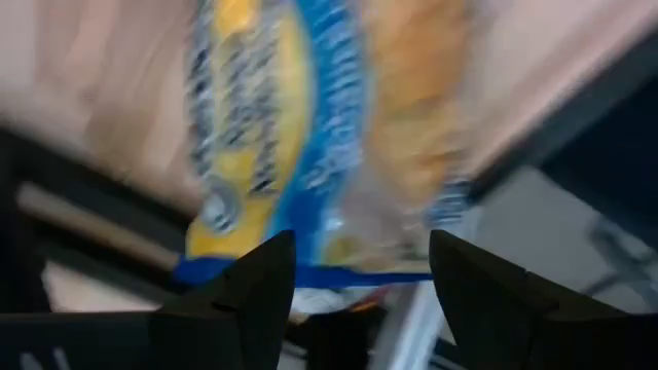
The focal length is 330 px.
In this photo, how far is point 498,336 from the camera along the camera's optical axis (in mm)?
70

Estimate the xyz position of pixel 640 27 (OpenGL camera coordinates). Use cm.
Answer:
(18.6, 9.7, -19.9)

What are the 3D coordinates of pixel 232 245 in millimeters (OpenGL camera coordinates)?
(-49, -28, -163)

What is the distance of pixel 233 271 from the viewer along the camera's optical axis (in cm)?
7.4

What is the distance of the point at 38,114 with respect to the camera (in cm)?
16.4

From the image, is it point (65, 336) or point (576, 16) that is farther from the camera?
point (576, 16)

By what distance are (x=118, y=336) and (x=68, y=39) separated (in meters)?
0.17

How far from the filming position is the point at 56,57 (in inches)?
5.94

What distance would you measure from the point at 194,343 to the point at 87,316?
14 millimetres

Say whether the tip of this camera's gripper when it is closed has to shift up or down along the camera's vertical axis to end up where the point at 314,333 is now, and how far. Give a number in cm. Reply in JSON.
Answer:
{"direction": "down", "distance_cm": 8.6}

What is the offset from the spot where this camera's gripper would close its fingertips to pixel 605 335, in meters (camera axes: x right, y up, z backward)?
(0.028, -0.001, 0.064)

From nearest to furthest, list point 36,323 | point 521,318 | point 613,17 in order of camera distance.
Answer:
point 36,323 < point 521,318 < point 613,17

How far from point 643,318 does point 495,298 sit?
3.0 centimetres

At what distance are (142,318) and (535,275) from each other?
0.07 m

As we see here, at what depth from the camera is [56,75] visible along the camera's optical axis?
0.15 m

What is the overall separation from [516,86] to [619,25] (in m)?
0.07

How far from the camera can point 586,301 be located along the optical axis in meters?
0.06

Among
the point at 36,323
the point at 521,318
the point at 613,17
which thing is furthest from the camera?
the point at 613,17

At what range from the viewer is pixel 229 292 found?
0.07 m

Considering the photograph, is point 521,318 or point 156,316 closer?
point 156,316

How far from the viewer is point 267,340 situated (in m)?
0.07

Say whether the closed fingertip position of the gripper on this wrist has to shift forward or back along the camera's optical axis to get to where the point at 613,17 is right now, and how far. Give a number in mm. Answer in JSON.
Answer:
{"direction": "forward", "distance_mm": 85}

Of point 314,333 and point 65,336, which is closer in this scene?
point 65,336

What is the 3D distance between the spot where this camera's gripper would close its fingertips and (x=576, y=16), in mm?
200

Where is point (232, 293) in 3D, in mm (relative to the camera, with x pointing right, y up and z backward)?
(-19, -21, -64)

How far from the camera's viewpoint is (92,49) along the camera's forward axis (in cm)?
15.1
